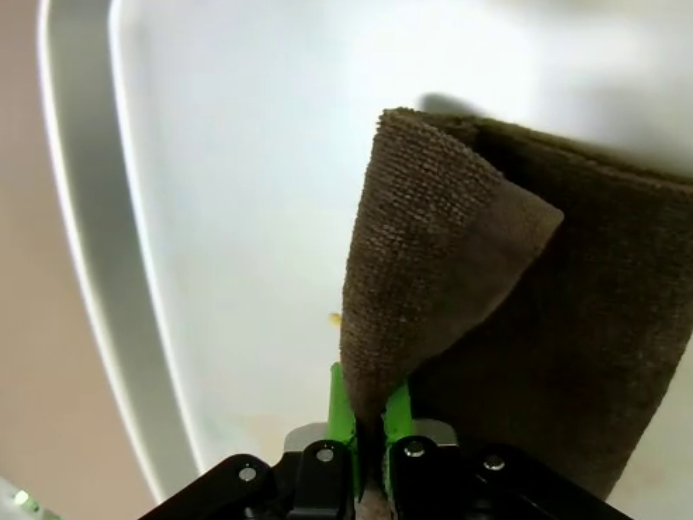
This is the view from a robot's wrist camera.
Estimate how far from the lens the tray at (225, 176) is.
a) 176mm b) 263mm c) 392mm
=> a
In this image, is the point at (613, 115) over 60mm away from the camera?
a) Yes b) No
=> a
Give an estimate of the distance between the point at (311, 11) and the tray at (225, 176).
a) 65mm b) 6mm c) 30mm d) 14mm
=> a
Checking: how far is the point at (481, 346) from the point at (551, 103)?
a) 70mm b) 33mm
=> a
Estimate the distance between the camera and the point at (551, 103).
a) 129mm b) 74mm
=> a
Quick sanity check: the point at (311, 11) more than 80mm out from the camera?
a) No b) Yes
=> b
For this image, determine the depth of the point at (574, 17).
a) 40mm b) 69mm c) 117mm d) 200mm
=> c
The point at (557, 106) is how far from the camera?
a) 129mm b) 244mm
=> a
